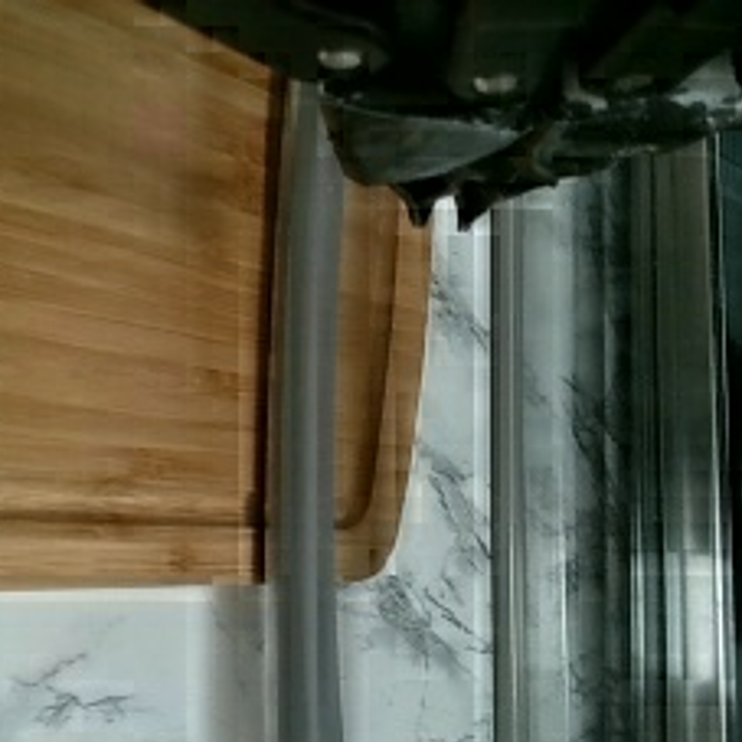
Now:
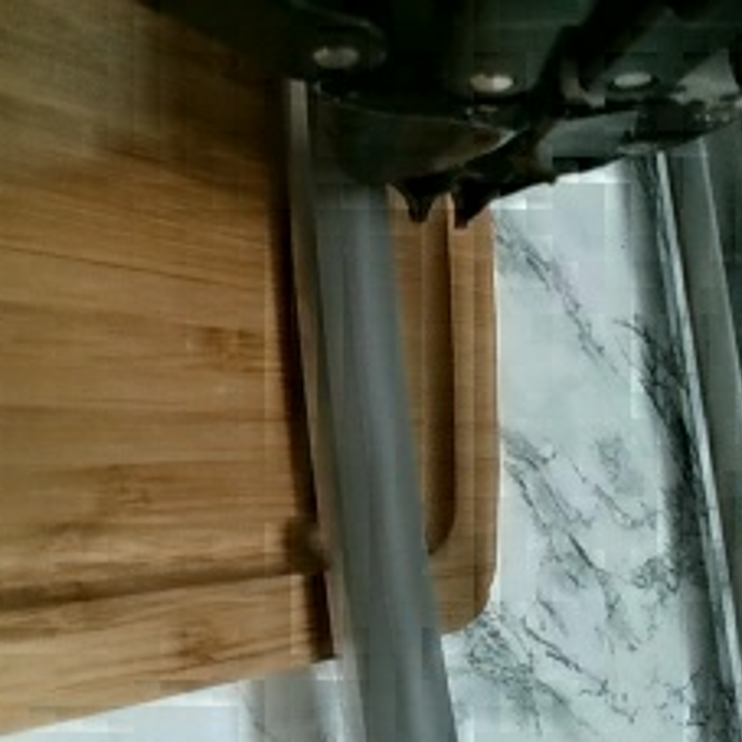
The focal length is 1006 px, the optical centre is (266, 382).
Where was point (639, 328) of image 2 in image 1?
[575, 385]
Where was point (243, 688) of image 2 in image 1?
[210, 595]
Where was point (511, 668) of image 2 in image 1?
[411, 620]
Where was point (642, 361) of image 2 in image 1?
[574, 410]
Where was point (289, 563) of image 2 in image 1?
[246, 521]
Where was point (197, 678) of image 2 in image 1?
[179, 578]
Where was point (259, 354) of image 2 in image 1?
[244, 388]
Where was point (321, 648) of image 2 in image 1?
[259, 575]
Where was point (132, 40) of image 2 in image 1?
[185, 189]
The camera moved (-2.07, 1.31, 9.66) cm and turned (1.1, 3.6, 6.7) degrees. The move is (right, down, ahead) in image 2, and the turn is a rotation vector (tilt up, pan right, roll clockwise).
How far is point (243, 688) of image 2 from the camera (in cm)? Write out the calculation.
Match in image 1: (210, 595)
Lens distortion: small
Corrected for the turn = (210, 595) rotated by (-1.1, -3.6, -6.7) degrees = (173, 625)
Disparity in x = 173 - 243 = -70 px
Pixels from centre = 173 - 266 = -93 px
Depth = (focal length * move right - pixels from centre * move ahead) / disparity = (1006 * (-2.07) - (-93) * 9.66) / (-70) = (-2082.42 - (-898.38)) / (-70) = -1184.04 / (-70) = 16.9 cm
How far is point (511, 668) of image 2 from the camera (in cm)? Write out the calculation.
Match in image 1: (411, 620)
Lens distortion: small
Corrected for the turn = (411, 620) rotated by (-1.1, -3.6, -6.7) degrees = (375, 624)
Disparity in x = 375 - 511 = -136 px
Pixels from centre = 375 - 266 = 109 px
Depth = (focal length * move right - pixels from centre * move ahead) / disparity = (1006 * (-2.07) - 109 * 9.66) / (-136) = (-2082.42 - 1052.94) / (-136) = -3135.36 / (-136) = 23.1 cm
